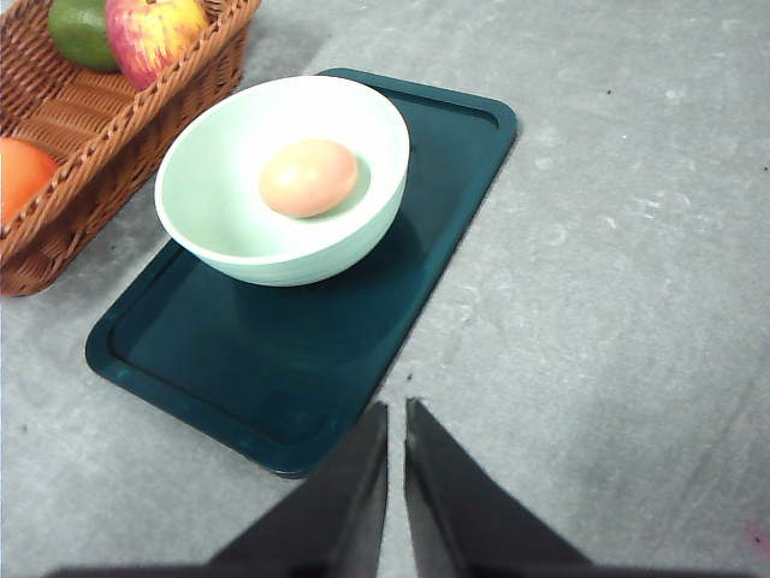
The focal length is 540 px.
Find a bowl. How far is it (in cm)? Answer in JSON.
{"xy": [212, 210], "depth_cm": 30.9}
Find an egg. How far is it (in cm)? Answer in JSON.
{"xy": [308, 177], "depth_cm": 30.3}
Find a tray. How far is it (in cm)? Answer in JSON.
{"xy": [271, 370], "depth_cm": 28.4}
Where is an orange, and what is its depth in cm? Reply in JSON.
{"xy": [28, 169], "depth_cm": 32.4}
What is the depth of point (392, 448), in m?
0.257
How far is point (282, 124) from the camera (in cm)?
32.9
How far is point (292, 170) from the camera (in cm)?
30.9
